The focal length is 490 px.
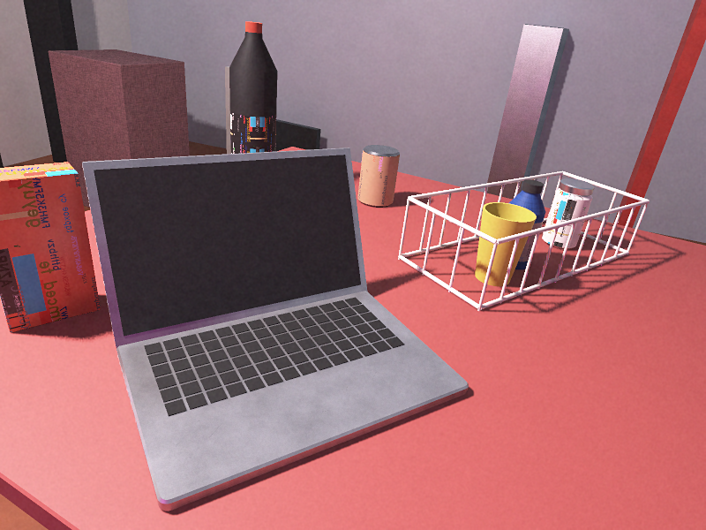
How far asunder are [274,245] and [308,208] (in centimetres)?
6.6

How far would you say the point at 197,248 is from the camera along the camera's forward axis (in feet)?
1.818

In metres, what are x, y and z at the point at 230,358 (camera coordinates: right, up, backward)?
(-0.129, -0.098, -0.518)

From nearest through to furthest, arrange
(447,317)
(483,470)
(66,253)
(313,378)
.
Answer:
(483,470), (313,378), (66,253), (447,317)

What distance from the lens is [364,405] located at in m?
0.475

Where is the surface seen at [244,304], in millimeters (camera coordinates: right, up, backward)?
(-129, -47, -585)

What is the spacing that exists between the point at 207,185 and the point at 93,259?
260 mm

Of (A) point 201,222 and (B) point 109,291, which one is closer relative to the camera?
(B) point 109,291

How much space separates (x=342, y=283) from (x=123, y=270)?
10.43 inches

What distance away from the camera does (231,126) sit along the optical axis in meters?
0.940

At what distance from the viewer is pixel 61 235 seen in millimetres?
528

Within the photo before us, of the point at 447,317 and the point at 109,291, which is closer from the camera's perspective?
the point at 109,291

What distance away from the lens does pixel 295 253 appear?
0.615 m

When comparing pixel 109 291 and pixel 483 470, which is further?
pixel 109 291

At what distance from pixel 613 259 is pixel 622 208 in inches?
4.23

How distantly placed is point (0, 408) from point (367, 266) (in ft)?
1.584

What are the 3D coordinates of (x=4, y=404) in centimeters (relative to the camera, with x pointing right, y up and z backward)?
(-31.8, -12.7, -44.9)

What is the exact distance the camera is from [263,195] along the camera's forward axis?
591mm

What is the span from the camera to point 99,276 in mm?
659

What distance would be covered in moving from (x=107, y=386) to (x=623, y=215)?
190.8cm

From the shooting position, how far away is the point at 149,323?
1.744 feet

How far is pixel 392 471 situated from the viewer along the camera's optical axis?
0.425 metres

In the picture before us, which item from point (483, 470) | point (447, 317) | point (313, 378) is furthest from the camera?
point (447, 317)
